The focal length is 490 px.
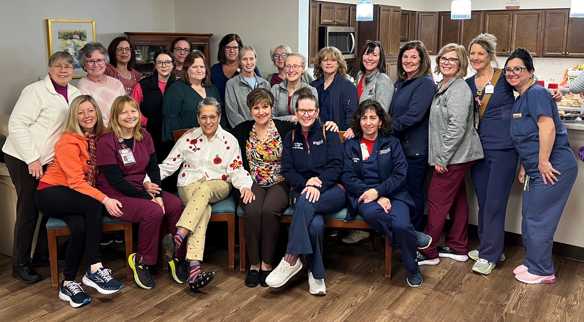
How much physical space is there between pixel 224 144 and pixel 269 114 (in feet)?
1.25

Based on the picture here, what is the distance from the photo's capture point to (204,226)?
3.12m

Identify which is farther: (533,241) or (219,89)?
(219,89)

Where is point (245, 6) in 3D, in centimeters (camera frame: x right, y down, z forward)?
(-54, -178, 556)

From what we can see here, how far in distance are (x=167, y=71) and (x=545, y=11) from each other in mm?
5884

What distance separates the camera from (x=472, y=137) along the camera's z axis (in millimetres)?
3152

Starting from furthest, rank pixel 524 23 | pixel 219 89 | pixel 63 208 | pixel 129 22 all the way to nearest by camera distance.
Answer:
pixel 524 23, pixel 129 22, pixel 219 89, pixel 63 208

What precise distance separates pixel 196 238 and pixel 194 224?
0.10 metres

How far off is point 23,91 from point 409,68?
8.27 feet

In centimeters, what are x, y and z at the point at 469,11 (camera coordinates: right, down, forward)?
(210, -177, 575)

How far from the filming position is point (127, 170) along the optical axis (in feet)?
10.2

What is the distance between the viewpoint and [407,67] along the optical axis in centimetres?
330

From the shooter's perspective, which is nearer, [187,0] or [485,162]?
[485,162]

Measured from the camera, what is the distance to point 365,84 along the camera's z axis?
3.58 metres

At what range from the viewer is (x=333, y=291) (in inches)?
118

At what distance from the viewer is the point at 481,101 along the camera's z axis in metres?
3.15

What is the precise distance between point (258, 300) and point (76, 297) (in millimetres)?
1054

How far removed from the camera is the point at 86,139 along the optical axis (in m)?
3.04

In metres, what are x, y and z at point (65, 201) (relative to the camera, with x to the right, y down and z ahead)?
(-1.36, 0.24, 2.91)

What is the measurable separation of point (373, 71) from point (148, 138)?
1.65 meters

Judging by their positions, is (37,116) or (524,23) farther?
(524,23)

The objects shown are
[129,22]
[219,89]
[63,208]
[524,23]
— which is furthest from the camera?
[524,23]

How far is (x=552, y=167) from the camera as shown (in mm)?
2930
